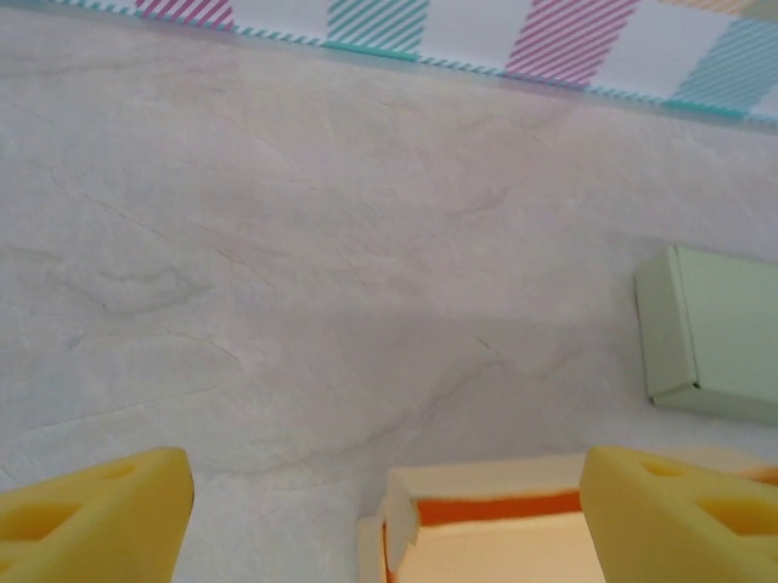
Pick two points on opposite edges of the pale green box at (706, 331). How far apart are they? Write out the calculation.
Physical size: about 10.9 cm
Edge pixels: (706, 253), (706, 412)
Size in pixels = 412 - 253 = 159 px
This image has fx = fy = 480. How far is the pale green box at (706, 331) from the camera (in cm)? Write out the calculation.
Depth = focal length * physical size / size in pixels = 480 * 10.9 / 159 = 32.9 cm
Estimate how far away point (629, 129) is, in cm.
44.0
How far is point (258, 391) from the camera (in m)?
0.29
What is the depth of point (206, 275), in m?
0.32
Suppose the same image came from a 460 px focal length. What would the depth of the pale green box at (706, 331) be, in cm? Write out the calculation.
Depth = focal length * physical size / size in pixels = 460 * 10.9 / 159 = 31.5 cm
